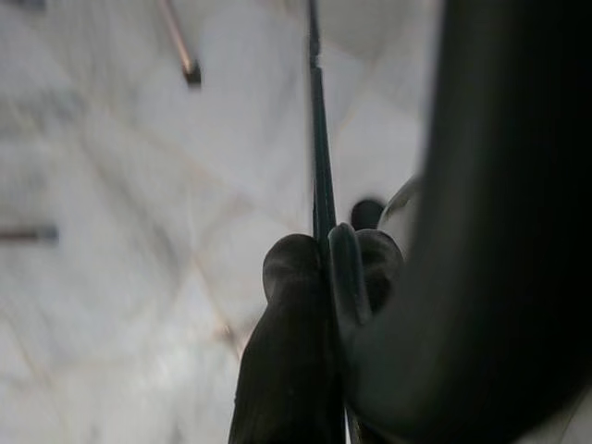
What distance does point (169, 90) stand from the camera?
1.889ft

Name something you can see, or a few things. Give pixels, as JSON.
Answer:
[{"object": "thin dark green hanger", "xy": [320, 139]}]

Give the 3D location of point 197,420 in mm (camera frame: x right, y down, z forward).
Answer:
(-171, 334, 635)

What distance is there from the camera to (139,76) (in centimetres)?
57.9

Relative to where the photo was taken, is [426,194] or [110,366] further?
[110,366]

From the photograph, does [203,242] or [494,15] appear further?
[203,242]

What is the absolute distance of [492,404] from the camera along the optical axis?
6.9 cm

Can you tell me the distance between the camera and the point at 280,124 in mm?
564

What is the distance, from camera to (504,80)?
7.4 centimetres

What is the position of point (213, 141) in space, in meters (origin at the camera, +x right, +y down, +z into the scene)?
(-0.131, -0.129, 0.579)

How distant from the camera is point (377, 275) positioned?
88mm

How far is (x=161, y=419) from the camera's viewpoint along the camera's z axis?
63.9cm

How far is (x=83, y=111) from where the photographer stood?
596 millimetres

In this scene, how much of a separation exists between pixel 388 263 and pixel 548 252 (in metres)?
0.033

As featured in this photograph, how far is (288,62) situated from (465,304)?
1.792 ft

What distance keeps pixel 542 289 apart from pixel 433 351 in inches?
0.89

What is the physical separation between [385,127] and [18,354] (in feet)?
2.375

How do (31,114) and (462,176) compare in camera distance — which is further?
(31,114)
